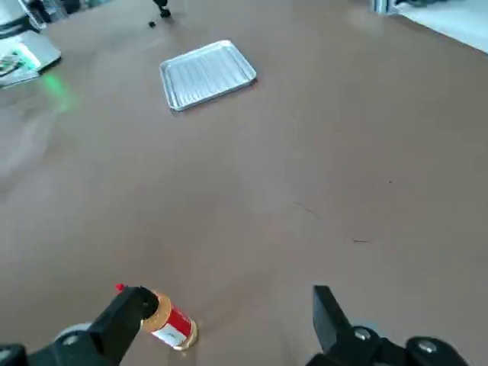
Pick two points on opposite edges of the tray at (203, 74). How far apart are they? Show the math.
Actual size ≈ 20.2 cm
Opposite edges: (164, 89), (245, 58)
Size in pixels = √((245 − 164)² + (89 − 58)²) = 87 px
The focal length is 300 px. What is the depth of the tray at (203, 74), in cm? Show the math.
Distance = focal length × actual size ÷ size in pixels = 300 × 20.2 ÷ 87 = 69.7 cm
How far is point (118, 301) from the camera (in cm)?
12.5
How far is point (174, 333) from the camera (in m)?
0.268
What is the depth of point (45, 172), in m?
0.583
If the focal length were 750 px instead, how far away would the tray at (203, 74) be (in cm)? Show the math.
Distance = focal length × actual size ÷ size in pixels = 750 × 20.2 ÷ 87 = 174.1 cm
